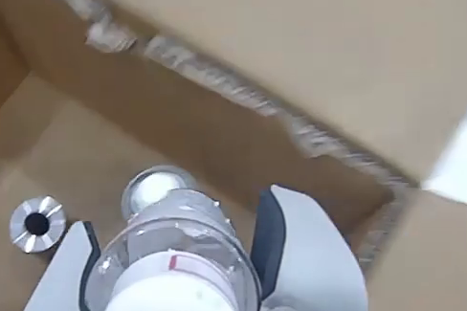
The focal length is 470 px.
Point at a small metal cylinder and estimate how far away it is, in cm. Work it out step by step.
Position in the image: (37, 225)
Endpoints: (37, 197), (37, 253)
Apparent span = 253 − 197 = 56 px
Physical span ≈ 3.9 cm
Distance = focal length × physical span / apparent span = 470 × 3.9 / 56 = 32.7 cm
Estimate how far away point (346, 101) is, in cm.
21.7
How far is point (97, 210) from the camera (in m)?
0.367
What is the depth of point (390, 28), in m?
0.222
